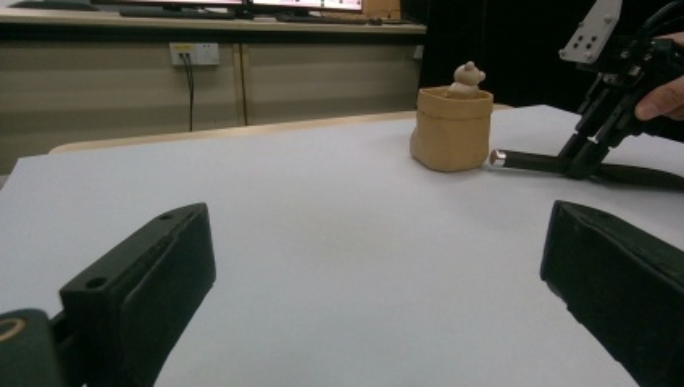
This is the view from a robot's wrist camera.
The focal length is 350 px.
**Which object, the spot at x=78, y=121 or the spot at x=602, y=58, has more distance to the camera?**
The spot at x=78, y=121, by depth.

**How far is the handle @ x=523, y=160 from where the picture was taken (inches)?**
The handle @ x=523, y=160 sits about 14.4 inches away.

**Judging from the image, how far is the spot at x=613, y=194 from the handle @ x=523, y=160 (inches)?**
I'd say 3.6 inches.

